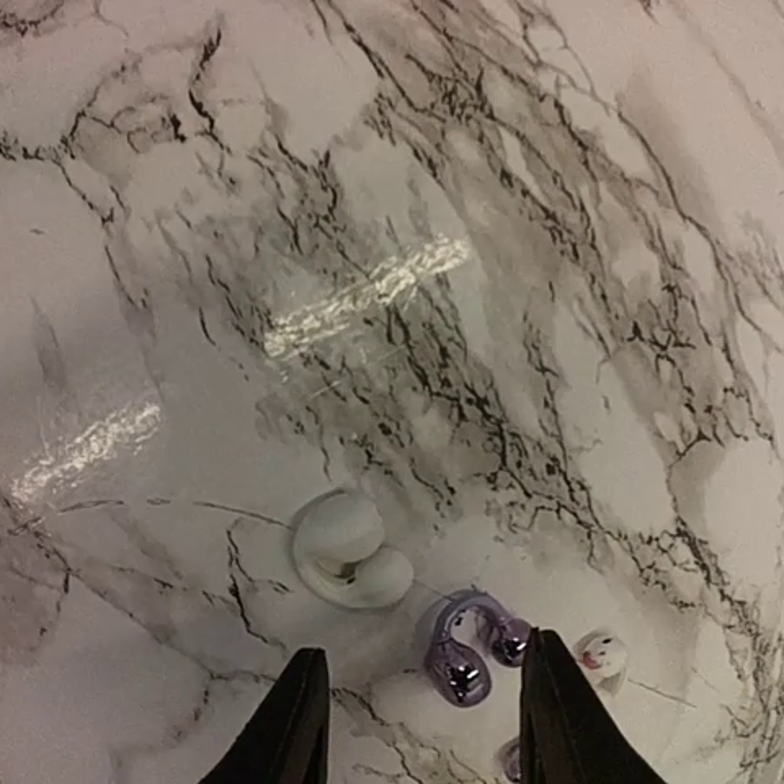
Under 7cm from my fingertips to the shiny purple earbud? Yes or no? Yes
